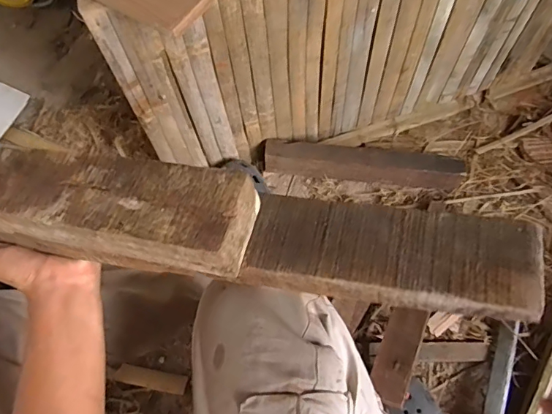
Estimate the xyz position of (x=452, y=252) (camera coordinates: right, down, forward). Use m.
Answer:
(0.105, 0.027, 0.268)

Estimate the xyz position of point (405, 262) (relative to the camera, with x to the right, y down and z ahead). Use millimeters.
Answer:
(78, 34, 272)

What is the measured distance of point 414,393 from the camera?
677 millimetres

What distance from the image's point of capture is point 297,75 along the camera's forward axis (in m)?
0.719

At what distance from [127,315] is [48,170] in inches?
13.29

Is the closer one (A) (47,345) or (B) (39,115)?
(A) (47,345)

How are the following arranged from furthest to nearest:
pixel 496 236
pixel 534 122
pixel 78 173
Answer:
pixel 534 122 → pixel 78 173 → pixel 496 236

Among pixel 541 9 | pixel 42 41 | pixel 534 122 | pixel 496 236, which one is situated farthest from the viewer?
pixel 42 41

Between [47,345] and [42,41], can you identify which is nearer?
[47,345]

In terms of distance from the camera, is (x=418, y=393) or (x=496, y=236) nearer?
(x=496, y=236)

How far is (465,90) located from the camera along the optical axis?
914 mm

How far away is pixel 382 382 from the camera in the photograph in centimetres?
66.8

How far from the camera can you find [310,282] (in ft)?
0.940

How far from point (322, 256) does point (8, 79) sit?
40.37 inches

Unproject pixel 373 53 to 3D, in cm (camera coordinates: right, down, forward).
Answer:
(15.8, -24.7, 72.6)

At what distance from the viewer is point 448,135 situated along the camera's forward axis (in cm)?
91.0

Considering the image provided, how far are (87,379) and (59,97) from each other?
2.634ft

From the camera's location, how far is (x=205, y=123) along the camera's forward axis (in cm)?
75.7

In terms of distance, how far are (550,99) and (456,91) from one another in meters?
0.219

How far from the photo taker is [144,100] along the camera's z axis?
66.4cm

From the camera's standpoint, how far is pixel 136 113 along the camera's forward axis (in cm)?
68.3

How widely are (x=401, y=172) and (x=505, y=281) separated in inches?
23.45

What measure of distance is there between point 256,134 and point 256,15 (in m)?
0.263
